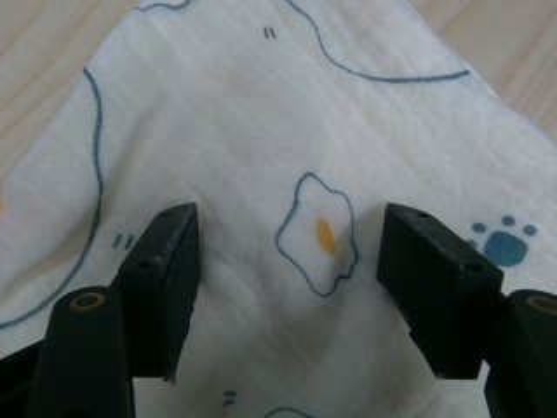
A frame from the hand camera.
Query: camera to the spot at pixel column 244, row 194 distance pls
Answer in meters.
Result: It's 0.101 m away.
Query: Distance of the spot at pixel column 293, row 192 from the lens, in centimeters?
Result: The depth is 10.3 cm.
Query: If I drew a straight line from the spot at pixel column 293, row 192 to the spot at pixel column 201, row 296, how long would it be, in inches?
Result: 1.5 in or so.
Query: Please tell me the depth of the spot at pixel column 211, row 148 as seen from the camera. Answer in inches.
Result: Somewhere near 4.1 in.
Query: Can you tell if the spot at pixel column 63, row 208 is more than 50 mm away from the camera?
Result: Yes.
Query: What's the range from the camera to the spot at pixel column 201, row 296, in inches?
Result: I'd estimate 4.0 in.
